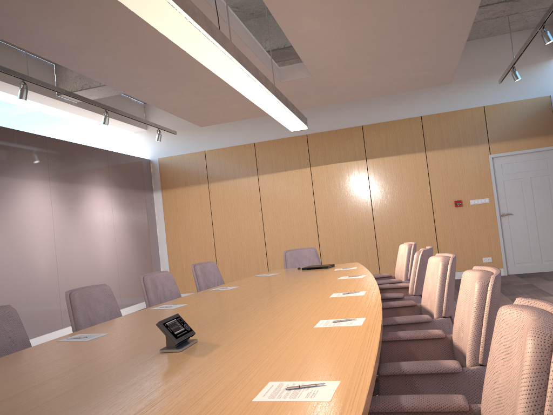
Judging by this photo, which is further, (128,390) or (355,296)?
(355,296)

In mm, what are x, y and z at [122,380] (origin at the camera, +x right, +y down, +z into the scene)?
(-566, 633, 1758)

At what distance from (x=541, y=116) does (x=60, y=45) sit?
7716 millimetres

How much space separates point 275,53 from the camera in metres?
6.86

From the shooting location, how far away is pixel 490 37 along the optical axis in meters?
8.59

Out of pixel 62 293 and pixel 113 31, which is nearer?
pixel 113 31

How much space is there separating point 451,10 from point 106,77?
11.8 ft

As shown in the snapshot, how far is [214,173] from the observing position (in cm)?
990

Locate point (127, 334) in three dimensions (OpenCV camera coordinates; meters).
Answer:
(-0.82, 0.70, 2.65)

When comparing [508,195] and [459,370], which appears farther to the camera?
[508,195]

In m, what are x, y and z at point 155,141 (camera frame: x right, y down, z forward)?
(-2.59, -1.41, 10.27)

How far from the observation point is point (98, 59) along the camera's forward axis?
15.4 feet

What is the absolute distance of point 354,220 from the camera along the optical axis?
360 inches

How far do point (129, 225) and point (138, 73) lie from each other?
4585 mm

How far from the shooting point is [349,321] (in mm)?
2351

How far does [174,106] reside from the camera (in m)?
6.66

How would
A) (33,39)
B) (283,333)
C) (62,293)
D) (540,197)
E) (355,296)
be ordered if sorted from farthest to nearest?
1. (540,197)
2. (62,293)
3. (33,39)
4. (355,296)
5. (283,333)

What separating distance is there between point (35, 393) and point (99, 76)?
4.18 meters

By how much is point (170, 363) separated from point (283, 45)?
222 inches

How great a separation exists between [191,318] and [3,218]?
461cm

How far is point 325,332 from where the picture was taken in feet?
7.11

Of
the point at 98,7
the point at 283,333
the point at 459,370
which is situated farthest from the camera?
the point at 98,7

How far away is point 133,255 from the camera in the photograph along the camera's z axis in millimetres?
9233
